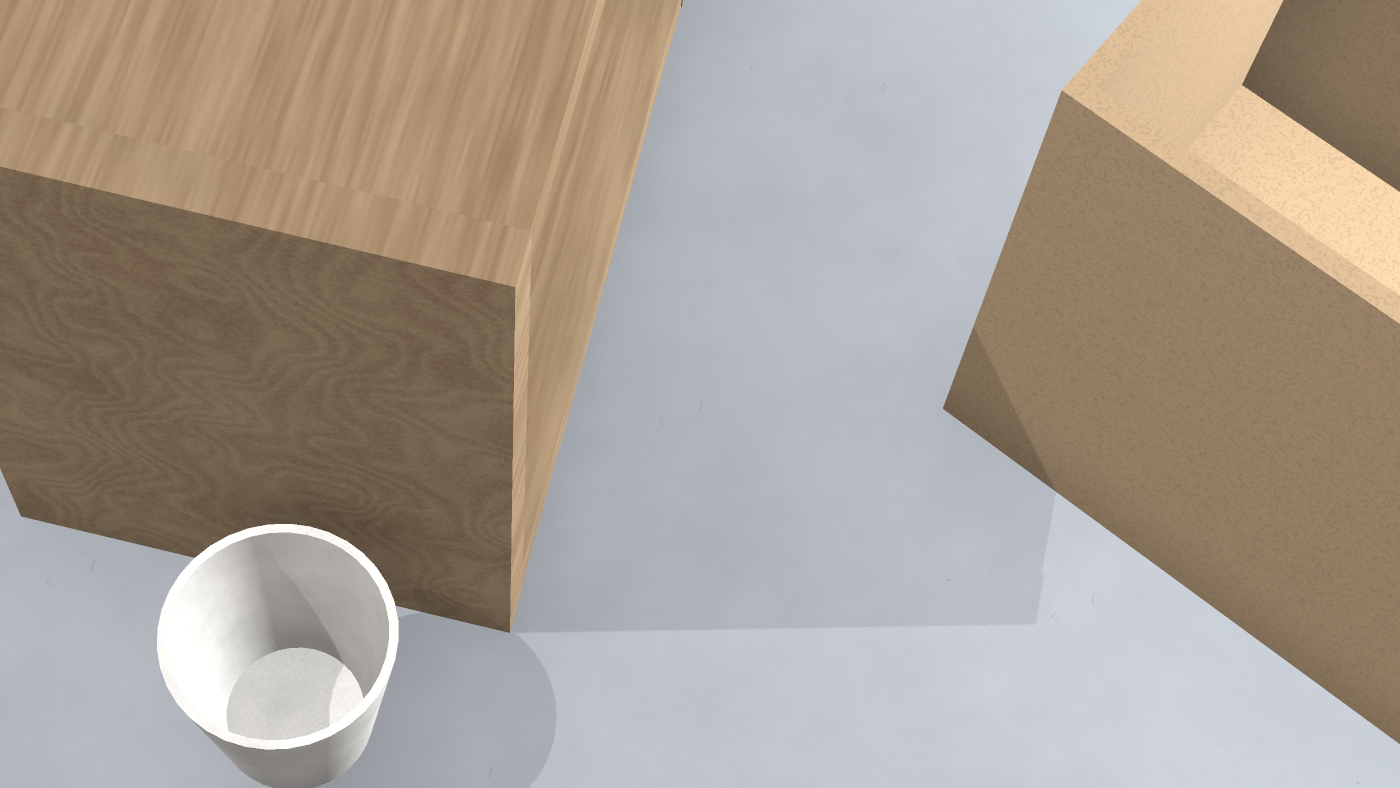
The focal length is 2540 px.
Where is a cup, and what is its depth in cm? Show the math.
Location: (281, 651)
Endpoints: (197, 556), (371, 730)
Size in the image = √((371 - 197)² + (730 - 556)²) = 246 px
Actual size ≈ 7.9 cm
Depth = focal length · actual size / size in the image = 2540 · 7.9 / 246 = 81.6 cm
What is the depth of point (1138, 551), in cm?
92.3
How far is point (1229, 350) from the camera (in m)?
0.79
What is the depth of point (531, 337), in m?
0.92
